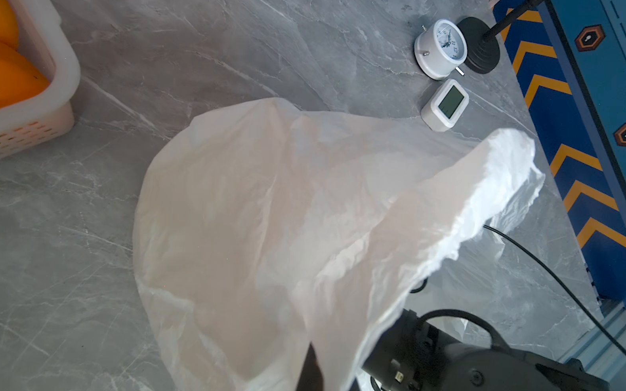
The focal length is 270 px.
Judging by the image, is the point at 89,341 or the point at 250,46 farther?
the point at 250,46

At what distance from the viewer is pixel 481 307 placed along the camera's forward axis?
420 mm

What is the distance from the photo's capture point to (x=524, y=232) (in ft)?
1.588

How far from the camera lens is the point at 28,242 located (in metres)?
0.269

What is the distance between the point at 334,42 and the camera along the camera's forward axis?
16.81 inches

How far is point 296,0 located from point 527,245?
57.4cm

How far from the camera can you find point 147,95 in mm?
326

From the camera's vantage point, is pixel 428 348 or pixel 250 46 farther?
pixel 250 46

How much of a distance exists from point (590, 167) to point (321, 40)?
2.057ft

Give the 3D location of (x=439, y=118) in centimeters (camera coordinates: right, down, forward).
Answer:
(21.2, -12.1, 43.2)

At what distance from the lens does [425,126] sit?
0.451 m

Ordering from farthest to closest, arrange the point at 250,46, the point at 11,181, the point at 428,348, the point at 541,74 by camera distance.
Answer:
the point at 541,74
the point at 250,46
the point at 11,181
the point at 428,348

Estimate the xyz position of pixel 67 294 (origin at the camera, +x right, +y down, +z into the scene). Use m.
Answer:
(-0.234, 0.089, 0.271)

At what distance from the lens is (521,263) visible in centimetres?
46.6

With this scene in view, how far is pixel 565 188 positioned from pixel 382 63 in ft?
1.754

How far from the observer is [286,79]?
388 millimetres

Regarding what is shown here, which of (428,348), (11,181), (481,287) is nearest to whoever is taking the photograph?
(428,348)

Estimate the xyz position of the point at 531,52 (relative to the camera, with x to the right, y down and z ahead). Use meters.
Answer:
(0.515, -0.315, 0.594)

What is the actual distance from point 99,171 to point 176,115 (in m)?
0.098

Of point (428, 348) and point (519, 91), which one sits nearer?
point (428, 348)

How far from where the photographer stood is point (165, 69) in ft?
1.109

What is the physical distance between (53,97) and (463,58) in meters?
0.542

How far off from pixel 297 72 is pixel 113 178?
26.3 centimetres
